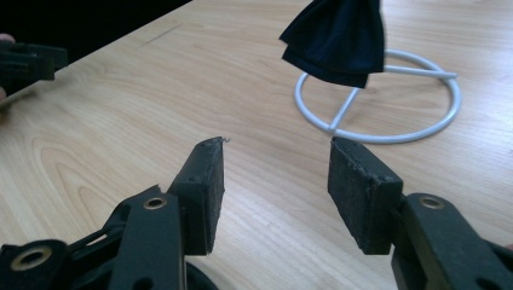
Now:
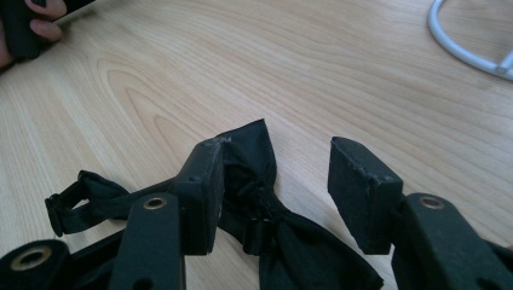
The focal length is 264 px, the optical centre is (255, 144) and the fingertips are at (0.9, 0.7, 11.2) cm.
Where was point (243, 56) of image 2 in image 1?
[158, 128]
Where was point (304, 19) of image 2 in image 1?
[208, 94]
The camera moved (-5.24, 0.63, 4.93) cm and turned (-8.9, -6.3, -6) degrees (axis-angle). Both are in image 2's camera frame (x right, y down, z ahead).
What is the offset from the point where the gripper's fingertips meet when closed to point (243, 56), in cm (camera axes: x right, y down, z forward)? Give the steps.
Match in image 1: (158, 128)
Lens distortion: small
With the camera's turn undone = (158, 128) rotated by (8.9, 6.3, 6) degrees = (192, 79)
Parallax in x = 192 - 243 = -51 px
Pixels from centre = 192 - 255 = -63 px
Depth = (focal length · move right - pixels from centre · move ahead) / parallax = (264 · (-5.24) - (-63) · 4.93) / (-51) = (-1383.36 - (-310.59)) / (-51) = -1072.77 / (-51) = 21.0 cm
Right of the camera = (x - centre x) · depth / focal length = (243 - 255) · 21.0 / 264 = -1.0 cm
Down from the camera = (y - centre y) · depth / focal length = (56 - 144) · 21.0 / 264 = -7.0 cm
From the fingertips = (right, down, depth) - fingertips = (-1.0, -7.0, 21.0) - (0.9, 0.7, 11.2) = (-1.9, -7.7, 9.8) cm
Would the fingertips close on that exact spot? no
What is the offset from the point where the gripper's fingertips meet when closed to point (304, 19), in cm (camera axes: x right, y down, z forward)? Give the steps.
Match in image 1: (208, 94)
Lens distortion: small
With the camera's turn undone = (208, 94) rotated by (8.9, 6.3, 6) degrees = (244, 47)
Parallax in x = 244 - 304 = -60 px
Pixels from centre = 244 - 255 = -11 px
Depth = (focal length · move right - pixels from centre · move ahead) / parallax = (264 · (-5.24) - (-11) · 4.93) / (-60) = (-1383.36 - (-54.23)) / (-60) = -1329.13 / (-60) = 22.2 cm
Right of the camera = (x - centre x) · depth / focal length = (304 - 255) · 22.2 / 264 = 4.1 cm
Down from the camera = (y - centre y) · depth / focal length = (19 - 144) · 22.2 / 264 = -10.5 cm
From the fingertips = (right, down, depth) - fingertips = (4.1, -10.5, 22.2) - (0.9, 0.7, 11.2) = (3.2, -11.2, 11.0) cm
Would the fingertips close on that exact spot? no
